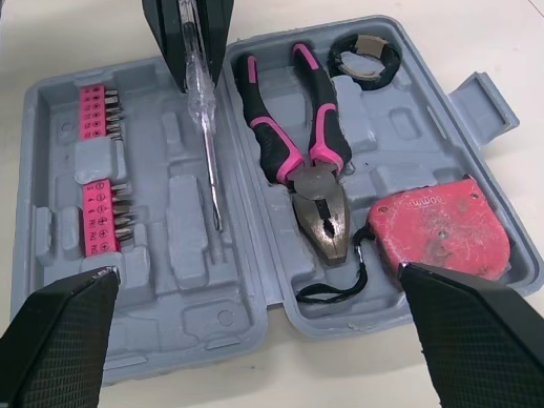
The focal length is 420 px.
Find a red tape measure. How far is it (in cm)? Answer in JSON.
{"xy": [439, 227], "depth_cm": 19.7}
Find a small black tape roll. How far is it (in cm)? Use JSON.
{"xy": [364, 58], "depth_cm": 26.5}
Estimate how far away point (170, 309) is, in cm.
21.1
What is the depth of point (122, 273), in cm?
20.5
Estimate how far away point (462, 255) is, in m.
0.189
